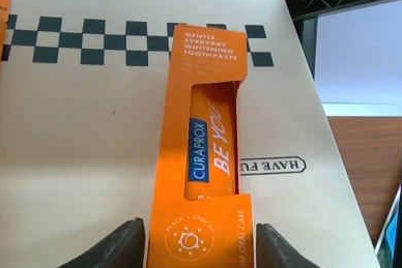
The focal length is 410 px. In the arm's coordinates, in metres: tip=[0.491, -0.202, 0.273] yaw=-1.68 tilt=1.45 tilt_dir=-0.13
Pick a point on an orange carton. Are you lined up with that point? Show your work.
Orange carton: pixel (200, 256)
Going straight down, the gripper lands at: (198, 233)
Gap right in the picture ≈ -0.001 m
Gap up in the picture ≈ -0.013 m
Picture right, in the arm's axes = (cos(yaw), sin(yaw)) = (cos(-1.68), sin(-1.68)) = (-0.109, -0.994)
Picture up, in the arm's axes = (-sin(yaw), cos(yaw)) = (0.994, -0.109)
Move = gap right * picture right + gap up * picture up = -0.001 * (-0.109, -0.994) + (-0.013) * (0.994, -0.109) = (-0.013, 0.002) m
New position = tip + move = (0.491, -0.202) + (-0.013, 0.002) = (0.478, -0.200) m
Distance to move = sqrt((-0.013)^2 + 0.002^2) = 0.013 m
Lined up (within 0.02 m)? 0.013 < 0.02, so yes
